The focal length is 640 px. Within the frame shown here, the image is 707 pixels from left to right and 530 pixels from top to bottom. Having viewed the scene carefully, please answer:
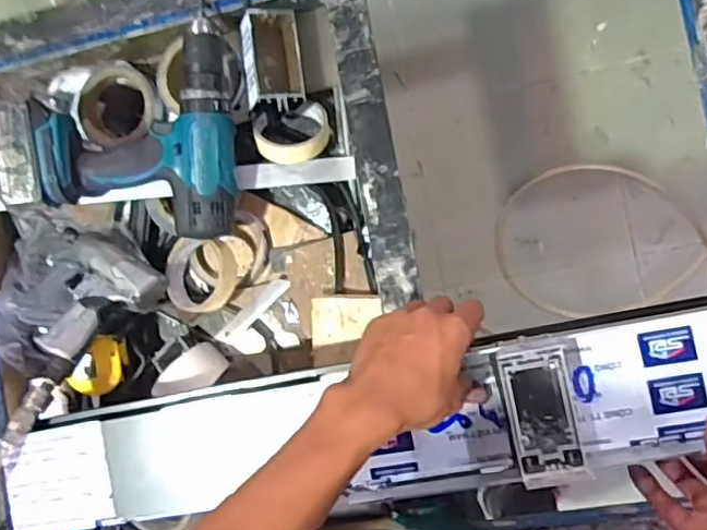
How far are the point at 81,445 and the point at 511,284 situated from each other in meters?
0.988

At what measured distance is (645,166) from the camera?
1.352 meters

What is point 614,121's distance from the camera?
135.9 cm

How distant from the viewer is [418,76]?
4.622 ft

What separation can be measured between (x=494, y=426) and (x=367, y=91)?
13.51 inches

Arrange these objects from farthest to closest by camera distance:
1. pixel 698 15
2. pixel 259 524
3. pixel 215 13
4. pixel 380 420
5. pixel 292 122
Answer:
pixel 292 122
pixel 215 13
pixel 698 15
pixel 380 420
pixel 259 524

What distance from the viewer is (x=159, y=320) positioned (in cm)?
77.3

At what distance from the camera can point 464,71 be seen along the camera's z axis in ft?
4.593

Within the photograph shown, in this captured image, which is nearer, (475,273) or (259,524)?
(259,524)

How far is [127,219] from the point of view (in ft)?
2.520

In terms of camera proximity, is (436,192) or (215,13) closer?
(215,13)

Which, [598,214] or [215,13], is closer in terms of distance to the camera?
[215,13]

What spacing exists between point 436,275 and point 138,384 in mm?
794

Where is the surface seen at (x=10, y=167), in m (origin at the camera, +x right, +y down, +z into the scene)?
(-0.346, -0.099, 0.634)

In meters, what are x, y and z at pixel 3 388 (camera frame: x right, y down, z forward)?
(-0.399, 0.141, 0.720)

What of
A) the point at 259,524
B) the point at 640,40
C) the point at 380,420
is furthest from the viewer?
the point at 640,40

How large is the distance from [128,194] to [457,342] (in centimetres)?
43.0

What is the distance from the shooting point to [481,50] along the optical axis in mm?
1389

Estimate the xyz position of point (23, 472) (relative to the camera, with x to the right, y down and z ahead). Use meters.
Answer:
(-0.330, 0.208, 0.633)

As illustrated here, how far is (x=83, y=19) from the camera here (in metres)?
0.695

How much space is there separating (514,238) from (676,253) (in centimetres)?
31.8

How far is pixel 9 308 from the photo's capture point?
0.721m

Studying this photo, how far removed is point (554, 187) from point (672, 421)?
35.59 inches
